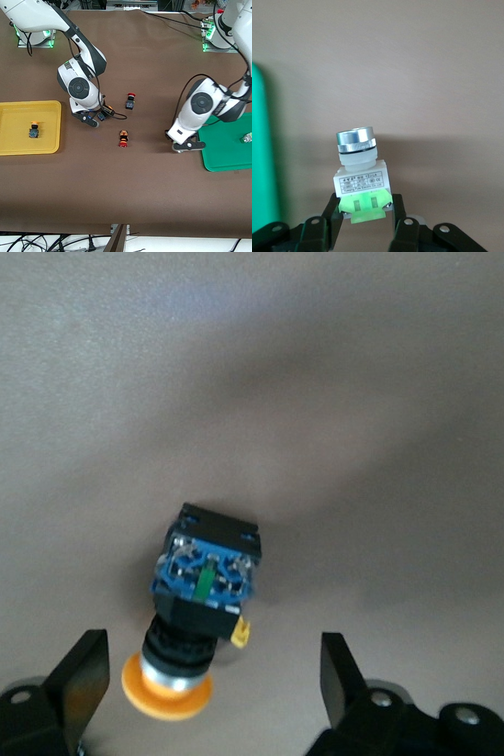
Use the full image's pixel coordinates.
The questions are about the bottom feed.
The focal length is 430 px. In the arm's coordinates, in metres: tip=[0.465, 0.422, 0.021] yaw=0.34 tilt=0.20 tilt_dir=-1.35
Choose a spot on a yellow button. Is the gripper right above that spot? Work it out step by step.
Yellow button: at (201, 603)
Spot straight below the gripper: (218, 648)
Error right in the image ≈ -0.005 m
Error up in the image ≈ 0.023 m
Image right, in the arm's axes = (cos(yaw), sin(yaw)) = (cos(0.34), sin(0.34)) = (0.943, 0.333)
Image up, in the arm's axes = (-sin(yaw), cos(yaw)) = (-0.333, 0.943)
Move = error right × image right + error up × image up = -0.005 × (0.943, 0.333) + 0.023 × (-0.333, 0.943) = (-0.012, 0.020) m
Goal = tip + move = (0.465, 0.422) + (-0.012, 0.020) = (0.453, 0.442) m
Length of the move = √((-0.012)² + 0.020²) = 0.023 m
Lined up (within 0.02 m)? 0.023 ≥ 0.02, so no
